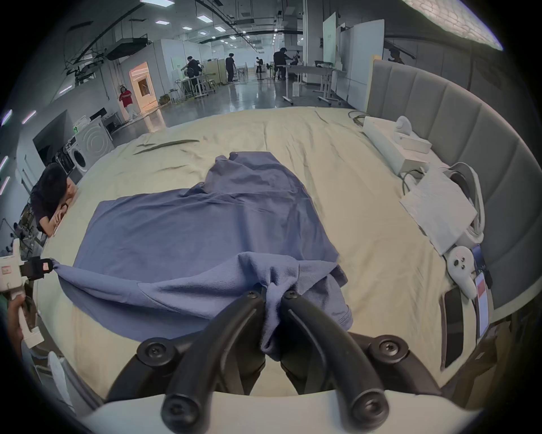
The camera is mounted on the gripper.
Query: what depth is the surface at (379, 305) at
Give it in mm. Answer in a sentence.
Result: Measured from the camera, the surface at (379, 305) is 178 mm away.
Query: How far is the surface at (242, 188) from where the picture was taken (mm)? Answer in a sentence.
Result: From the viewpoint of this photo, the surface at (242, 188) is 331 mm away.
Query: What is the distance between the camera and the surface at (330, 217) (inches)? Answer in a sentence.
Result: The surface at (330, 217) appears at a camera distance of 11.0 in.
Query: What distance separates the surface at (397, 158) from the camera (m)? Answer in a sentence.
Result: Seen from the camera, the surface at (397, 158) lies at a depth of 0.344 m.
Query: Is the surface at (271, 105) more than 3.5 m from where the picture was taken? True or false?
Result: False.
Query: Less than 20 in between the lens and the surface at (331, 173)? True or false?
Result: True.
